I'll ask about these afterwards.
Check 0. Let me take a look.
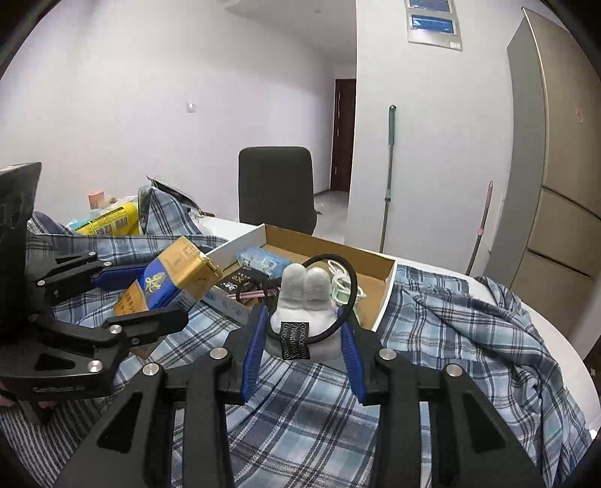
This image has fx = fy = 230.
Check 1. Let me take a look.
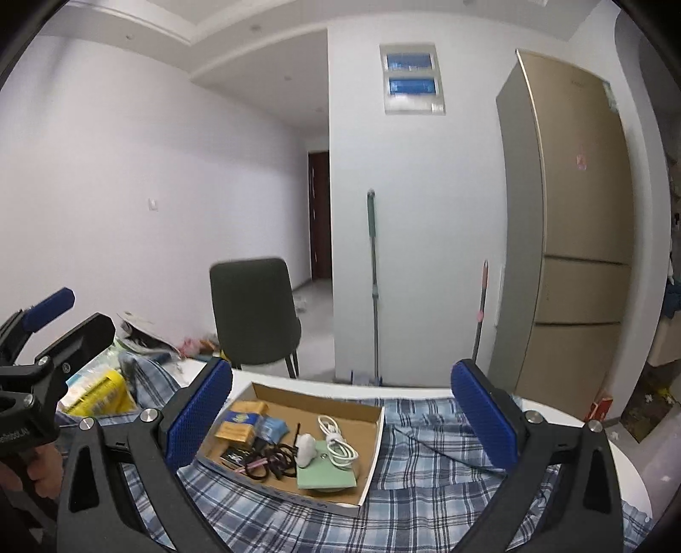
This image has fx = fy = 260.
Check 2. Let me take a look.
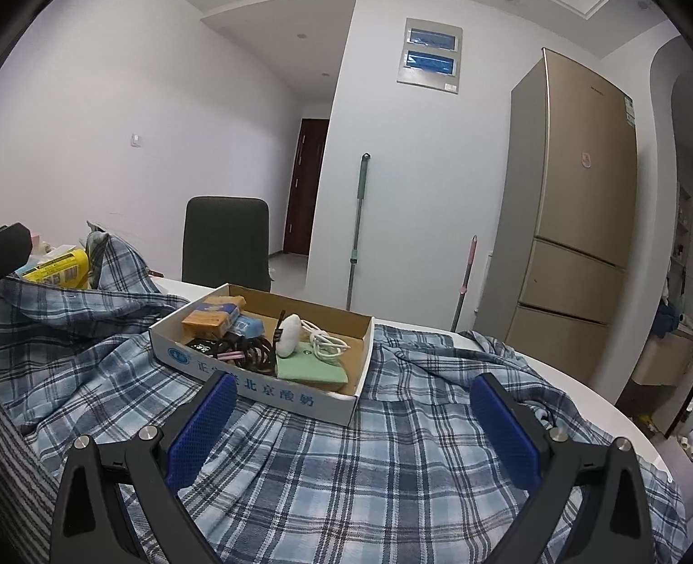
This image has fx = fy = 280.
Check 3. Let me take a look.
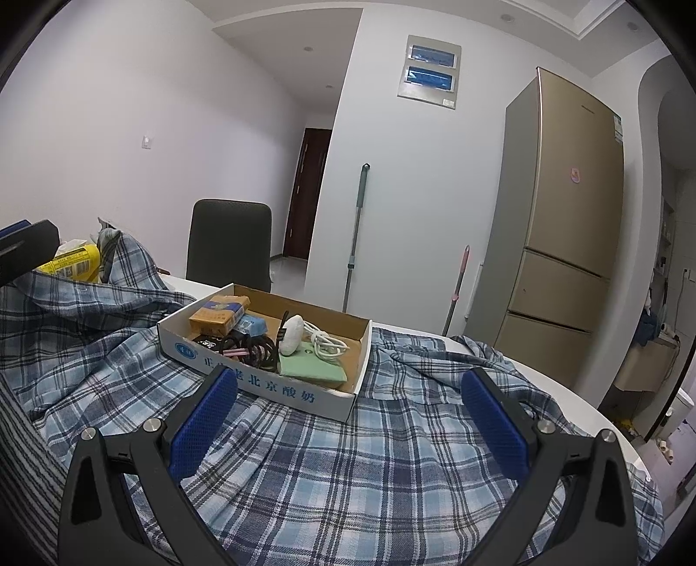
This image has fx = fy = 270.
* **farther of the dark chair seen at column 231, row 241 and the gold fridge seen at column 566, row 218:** The dark chair
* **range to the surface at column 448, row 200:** 128.7 centimeters
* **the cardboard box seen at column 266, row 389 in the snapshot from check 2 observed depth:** 24.0 centimeters
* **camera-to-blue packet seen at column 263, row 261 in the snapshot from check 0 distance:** 33.3 centimeters
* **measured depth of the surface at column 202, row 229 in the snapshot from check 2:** 100.1 centimeters
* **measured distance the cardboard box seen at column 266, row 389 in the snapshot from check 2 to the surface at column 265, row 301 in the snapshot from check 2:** 20.2 centimeters
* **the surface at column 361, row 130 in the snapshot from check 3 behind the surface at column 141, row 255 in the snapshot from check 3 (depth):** 96.3 centimeters
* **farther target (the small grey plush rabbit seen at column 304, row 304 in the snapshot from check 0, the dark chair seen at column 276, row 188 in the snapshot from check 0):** The dark chair
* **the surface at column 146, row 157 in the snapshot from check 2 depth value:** 141.8 centimeters
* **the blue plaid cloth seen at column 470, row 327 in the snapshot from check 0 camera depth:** 22.3 centimeters
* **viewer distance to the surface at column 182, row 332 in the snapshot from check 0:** 23.6 centimeters
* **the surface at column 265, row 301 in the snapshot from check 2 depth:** 42.2 centimeters
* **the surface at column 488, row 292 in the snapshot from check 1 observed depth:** 124.6 centimeters
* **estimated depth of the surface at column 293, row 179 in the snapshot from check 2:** 408.9 centimeters
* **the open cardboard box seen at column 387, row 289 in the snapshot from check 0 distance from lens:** 26.6 centimeters
